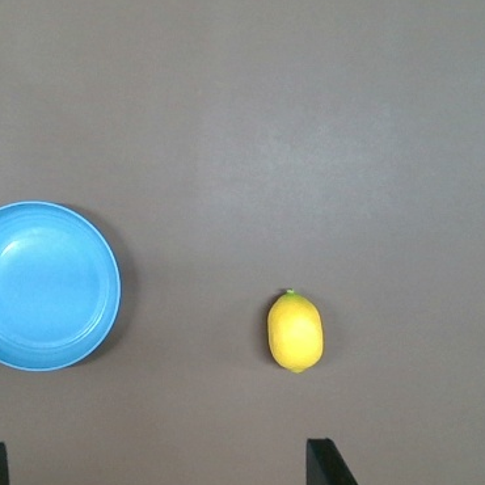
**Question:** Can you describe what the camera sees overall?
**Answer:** A yellow lemon and a round blue plate rest on a plain grey-brown surface. The plate is cut off by the left edge of the view, and dark gripper tips show along the bottom.

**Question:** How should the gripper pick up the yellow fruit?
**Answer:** Close the jaws gently around its middle so it is held firmly without being squashed.

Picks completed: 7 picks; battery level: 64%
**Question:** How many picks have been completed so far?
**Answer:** So far, 7 picks have been completed.

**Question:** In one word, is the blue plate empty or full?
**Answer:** Empty

**Question:** What's the left-right separation from the fingertips to the lemon near x=294, y=332?
**Answer:** About 4.8 inches to the right, I think.

**Question:** How far from the camera would you say the lemon near x=294, y=332 is?
**Answer:** The lemon near x=294, y=332 sits about 21.3 inches away.

